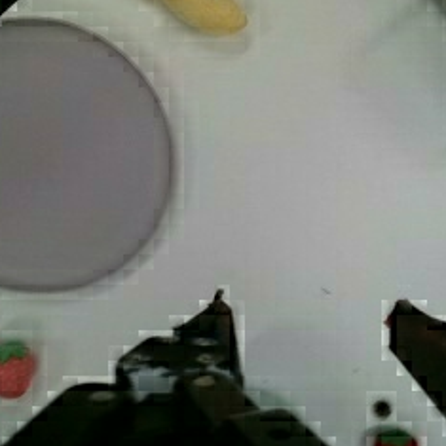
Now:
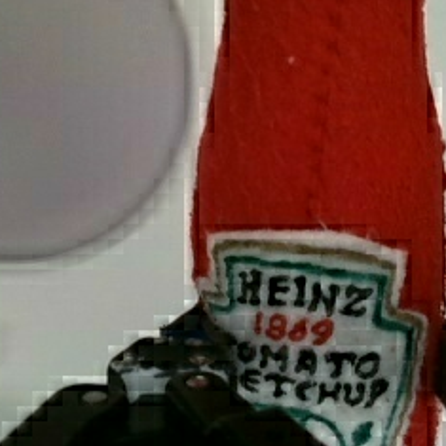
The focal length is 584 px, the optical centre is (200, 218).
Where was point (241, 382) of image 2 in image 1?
moved
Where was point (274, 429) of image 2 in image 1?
on the gripper
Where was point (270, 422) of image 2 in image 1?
on the gripper
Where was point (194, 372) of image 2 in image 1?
on the gripper
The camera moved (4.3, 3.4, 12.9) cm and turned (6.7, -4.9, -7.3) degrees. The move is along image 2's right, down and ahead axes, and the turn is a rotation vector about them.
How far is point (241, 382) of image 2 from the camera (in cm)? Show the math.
Match in image 1: it moved, so can't triangulate
Depth ≈ 13.3 cm
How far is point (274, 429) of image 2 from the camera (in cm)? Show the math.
Match in image 1: it moves with the camera, so can't triangulate
Depth ≈ 8.6 cm
